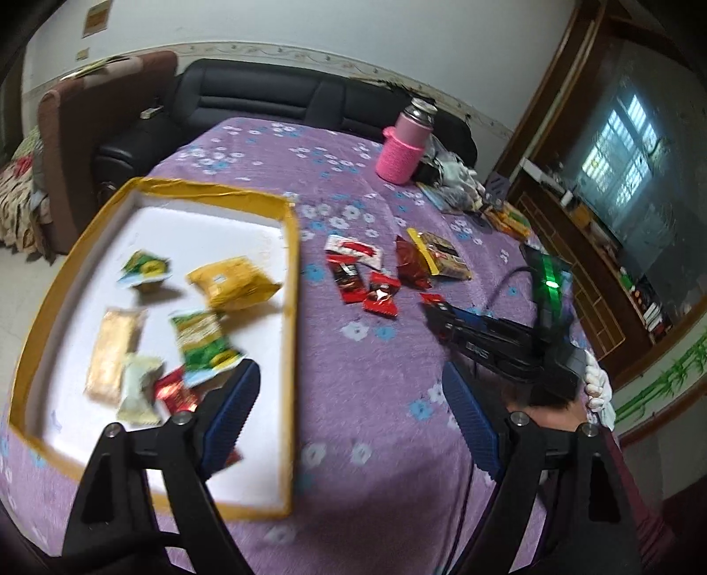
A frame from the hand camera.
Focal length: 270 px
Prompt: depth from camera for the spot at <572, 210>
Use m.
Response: Around 1.019 meters.

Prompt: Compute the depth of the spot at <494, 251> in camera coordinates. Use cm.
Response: Somewhere near 47.0 centimeters.

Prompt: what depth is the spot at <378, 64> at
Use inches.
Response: About 46.4 inches from the camera.

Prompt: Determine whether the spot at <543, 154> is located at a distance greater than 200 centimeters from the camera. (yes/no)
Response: No.

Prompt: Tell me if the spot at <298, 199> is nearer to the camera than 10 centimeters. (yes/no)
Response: No.

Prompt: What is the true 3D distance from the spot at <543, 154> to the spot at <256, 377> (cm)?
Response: They're about 171.6 centimeters apart.

